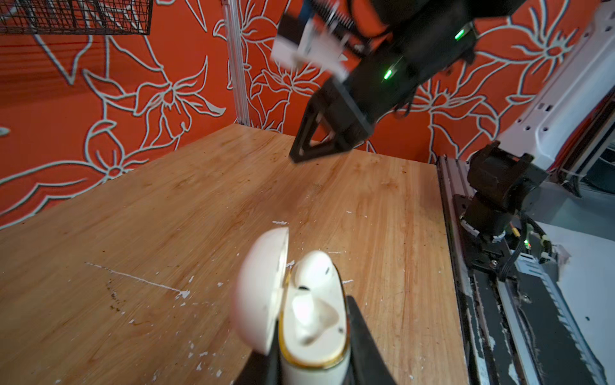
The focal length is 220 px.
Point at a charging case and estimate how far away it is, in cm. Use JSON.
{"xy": [308, 310], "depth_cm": 6.9}
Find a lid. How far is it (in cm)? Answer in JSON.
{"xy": [257, 293], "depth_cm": 6.7}
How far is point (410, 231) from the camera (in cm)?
39.6
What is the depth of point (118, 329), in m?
0.25
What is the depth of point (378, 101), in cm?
22.4
